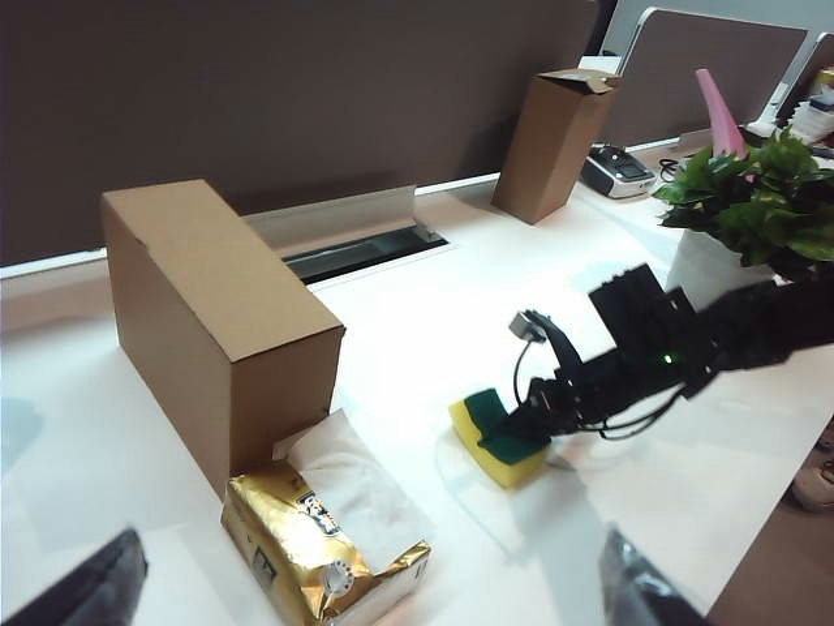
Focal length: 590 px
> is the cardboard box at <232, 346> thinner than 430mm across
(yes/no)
Yes
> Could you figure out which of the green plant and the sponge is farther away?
The green plant
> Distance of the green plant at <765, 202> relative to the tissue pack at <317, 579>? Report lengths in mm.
743mm
